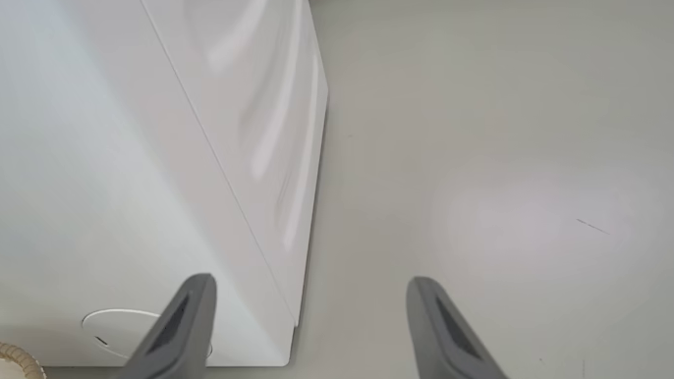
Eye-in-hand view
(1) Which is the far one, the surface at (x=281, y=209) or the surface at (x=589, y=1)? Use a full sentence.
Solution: From the camera's viewpoint, the farther of the surface at (x=281, y=209) and the surface at (x=589, y=1) is the surface at (x=589, y=1).
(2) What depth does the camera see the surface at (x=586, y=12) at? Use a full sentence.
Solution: From the viewpoint of this photo, the surface at (x=586, y=12) is 0.726 meters away.
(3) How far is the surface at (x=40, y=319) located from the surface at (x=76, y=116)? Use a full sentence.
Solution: Between the surface at (x=40, y=319) and the surface at (x=76, y=116), the distance is 0.245 meters.
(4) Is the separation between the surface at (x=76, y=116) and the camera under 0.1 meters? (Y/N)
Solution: N
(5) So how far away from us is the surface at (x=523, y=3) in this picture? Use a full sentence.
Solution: In this image, the depth of the surface at (x=523, y=3) is roughly 0.779 meters.
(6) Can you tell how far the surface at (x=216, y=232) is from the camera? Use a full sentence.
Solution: Relative to the camera, the surface at (x=216, y=232) sits at a depth of 0.292 meters.
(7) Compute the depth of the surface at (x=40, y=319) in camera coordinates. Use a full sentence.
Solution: The surface at (x=40, y=319) appears at a camera distance of 0.377 meters.
